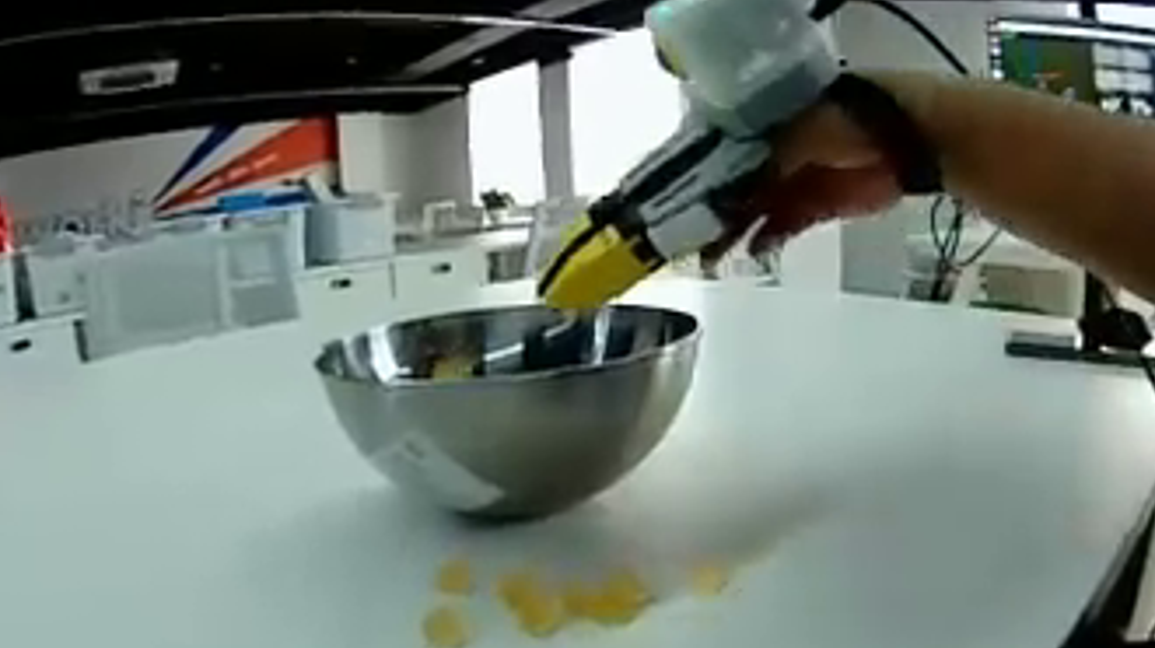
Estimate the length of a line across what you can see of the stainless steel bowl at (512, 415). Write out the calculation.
Actual size ≈ 15.4 cm
Opposite edges: (337, 411), (673, 411)
Size in pixels = 673 - 337 = 336 px
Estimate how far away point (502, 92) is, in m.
5.776
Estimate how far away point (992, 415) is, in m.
0.490
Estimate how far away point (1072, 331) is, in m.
0.732
